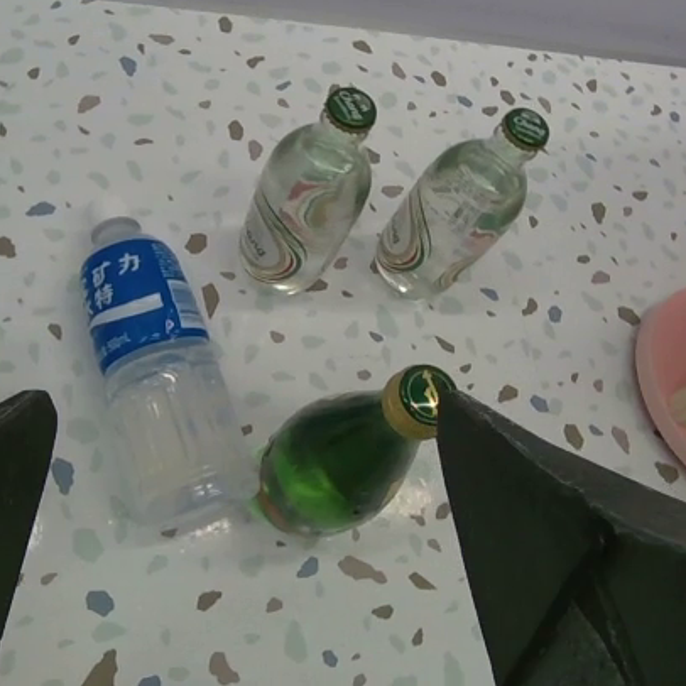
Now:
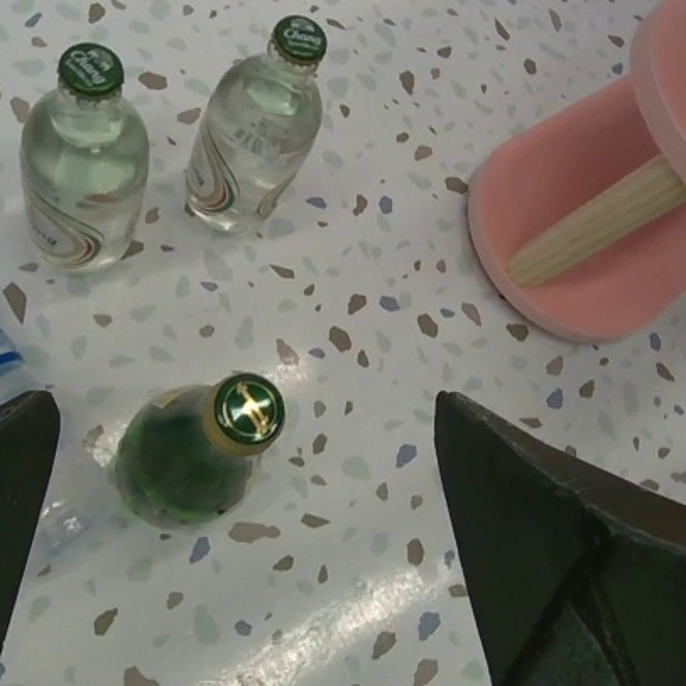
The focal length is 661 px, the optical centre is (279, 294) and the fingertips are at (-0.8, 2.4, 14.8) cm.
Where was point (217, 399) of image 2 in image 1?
[402, 381]
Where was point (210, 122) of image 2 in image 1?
[420, 189]
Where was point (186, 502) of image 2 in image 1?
[330, 490]
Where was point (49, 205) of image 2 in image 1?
[274, 214]
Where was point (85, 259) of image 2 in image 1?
[281, 276]
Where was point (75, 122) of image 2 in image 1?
[319, 149]
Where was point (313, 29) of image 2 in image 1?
[539, 122]
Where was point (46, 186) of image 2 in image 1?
[278, 198]
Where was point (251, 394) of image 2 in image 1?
[433, 382]
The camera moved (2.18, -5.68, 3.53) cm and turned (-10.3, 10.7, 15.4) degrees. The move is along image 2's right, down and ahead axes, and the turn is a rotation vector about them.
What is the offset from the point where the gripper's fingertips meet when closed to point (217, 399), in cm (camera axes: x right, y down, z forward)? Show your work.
Same point in image 1: (402, 381)
Lens distortion: small
Corrected for the turn = (402, 381) rotated by (10.3, -10.7, -15.4) degrees = (280, 244)
Parallax in y = 244 - 399 = -155 px
Pixels from centre = 244 - 294 = -50 px
Depth = (focal length * move down - pixels from centre * move ahead) / parallax = (661 * (-5.68) - (-50) * 3.53) / (-155) = (-3754.48 - (-176.5)) / (-155) = -3577.98 / (-155) = 23.1 cm
Right of the camera = (x - centre x) * depth / focal length = (217 - 279) * 23.1 / 661 = -2.2 cm
Down from the camera = (y - centre y) * depth / focal length = (399 - 294) * 23.1 / 661 = 3.7 cm
From the fingertips = (right, down, depth) - fingertips = (-2.2, 3.7, 23.1) - (-0.8, 2.4, 14.8) = (-1.4, 1.3, 8.3) cm
Between the fingers? no
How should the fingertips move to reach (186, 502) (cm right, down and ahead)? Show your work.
Same point in image 1: (330, 490)
Lens distortion: small
Corrected for the turn = (330, 490) rotated by (10.3, -10.7, -15.4) degrees = (241, 363)
Parallax in y = 363 - 502 = -139 px
Pixels from centre = 363 - 294 = 69 px
Depth = (focal length * move down - pixels from centre * move ahead) / parallax = (661 * (-5.68) - 69 * 3.53) / (-139) = (-3754.48 - 243.57) / (-139) = -3998.05 / (-139) = 28.8 cm
Right of the camera = (x - centre x) * depth / focal length = (186 - 279) * 28.8 / 661 = -4.1 cm
Down from the camera = (y - centre y) * depth / focal length = (502 - 294) * 28.8 / 661 = 9.1 cm
From the fingertips = (right, down, depth) - fingertips = (-4.1, 9.1, 28.8) - (-0.8, 2.4, 14.8) = (-3.3, 6.7, 14.0) cm
Between the fingers? no
